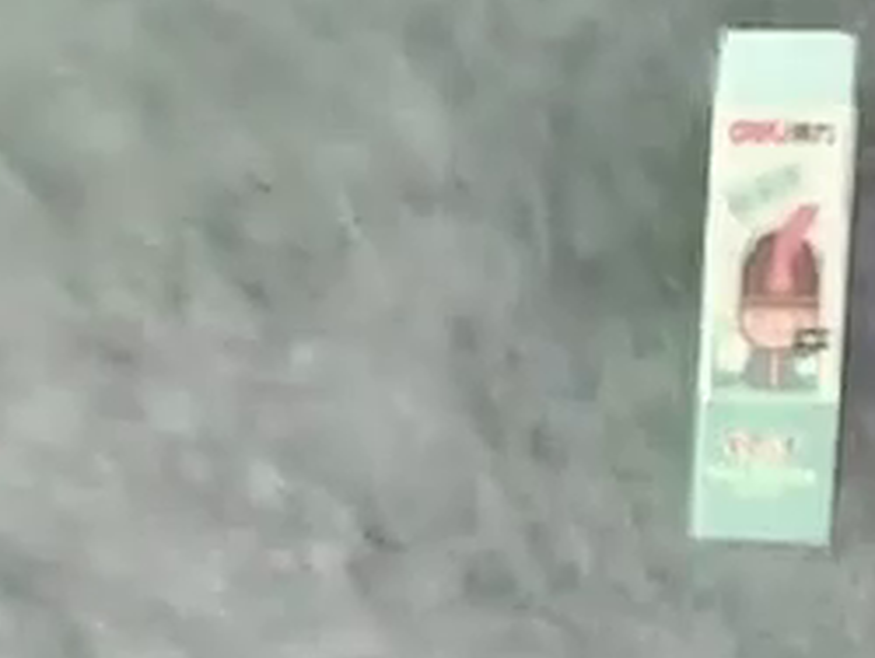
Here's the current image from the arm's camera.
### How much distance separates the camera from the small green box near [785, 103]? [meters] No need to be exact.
0.18 m

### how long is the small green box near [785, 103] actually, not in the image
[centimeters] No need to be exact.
6 cm

